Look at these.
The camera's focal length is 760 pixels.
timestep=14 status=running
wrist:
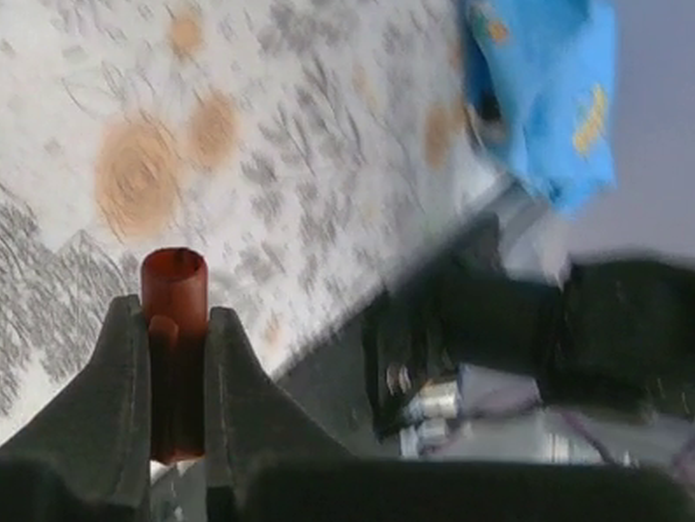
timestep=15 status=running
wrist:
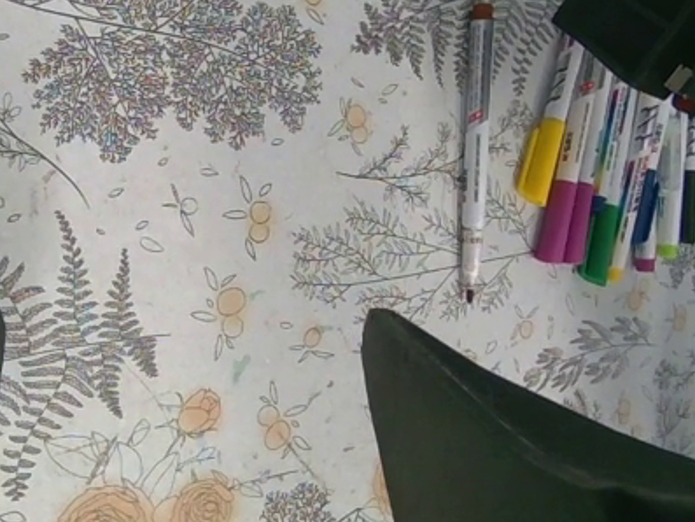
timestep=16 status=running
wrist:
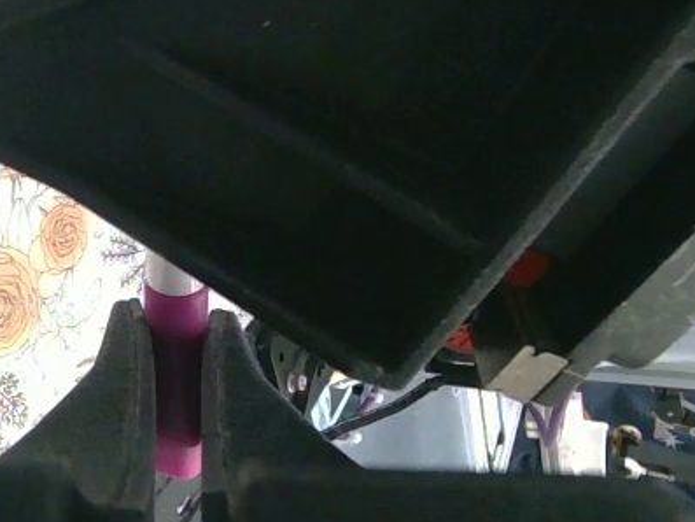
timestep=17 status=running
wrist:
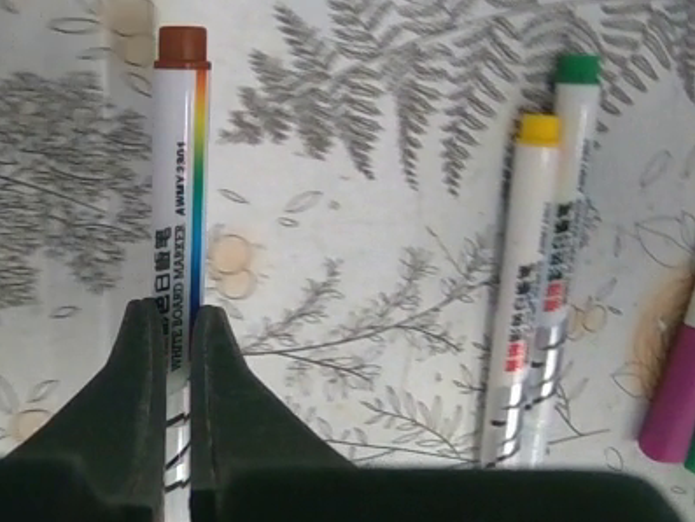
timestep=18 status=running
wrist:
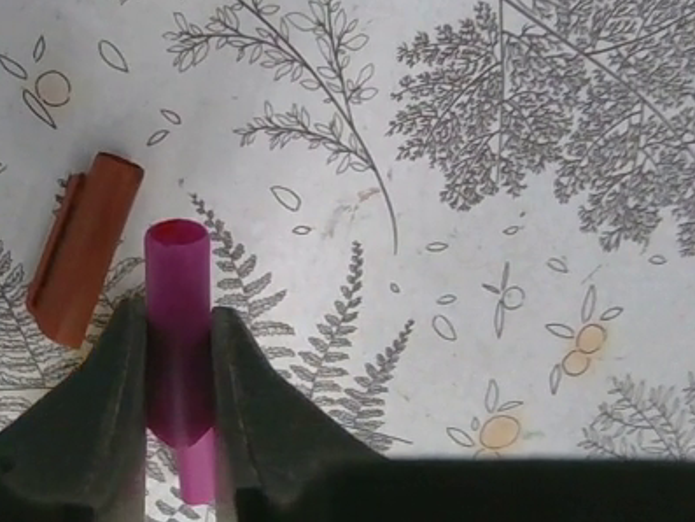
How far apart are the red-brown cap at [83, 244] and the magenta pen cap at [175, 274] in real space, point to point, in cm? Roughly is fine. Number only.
4
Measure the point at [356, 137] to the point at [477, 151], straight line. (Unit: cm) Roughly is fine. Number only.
3
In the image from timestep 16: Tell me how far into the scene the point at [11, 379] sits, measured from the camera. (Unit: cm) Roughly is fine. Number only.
26
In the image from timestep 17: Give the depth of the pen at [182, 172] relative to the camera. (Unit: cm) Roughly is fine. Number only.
13
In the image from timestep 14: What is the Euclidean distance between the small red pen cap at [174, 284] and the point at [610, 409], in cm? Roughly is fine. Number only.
34
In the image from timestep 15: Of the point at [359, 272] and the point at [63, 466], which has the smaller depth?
point at [63, 466]
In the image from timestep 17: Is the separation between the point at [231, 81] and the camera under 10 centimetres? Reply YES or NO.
NO
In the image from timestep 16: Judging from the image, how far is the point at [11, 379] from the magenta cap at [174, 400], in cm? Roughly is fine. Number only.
17
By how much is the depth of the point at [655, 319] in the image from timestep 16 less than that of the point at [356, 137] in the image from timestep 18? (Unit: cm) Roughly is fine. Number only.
8
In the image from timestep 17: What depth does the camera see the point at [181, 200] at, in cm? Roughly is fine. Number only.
14
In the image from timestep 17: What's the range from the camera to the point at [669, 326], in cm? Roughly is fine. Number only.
25
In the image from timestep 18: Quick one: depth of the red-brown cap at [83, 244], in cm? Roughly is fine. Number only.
15
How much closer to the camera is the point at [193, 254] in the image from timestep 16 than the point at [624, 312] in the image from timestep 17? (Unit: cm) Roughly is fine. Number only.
14
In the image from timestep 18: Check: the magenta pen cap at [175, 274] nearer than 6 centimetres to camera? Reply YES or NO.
NO
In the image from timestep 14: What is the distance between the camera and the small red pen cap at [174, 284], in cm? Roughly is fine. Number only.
12
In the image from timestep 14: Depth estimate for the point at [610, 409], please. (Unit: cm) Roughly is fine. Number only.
42
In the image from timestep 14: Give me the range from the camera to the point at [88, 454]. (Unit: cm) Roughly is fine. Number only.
7
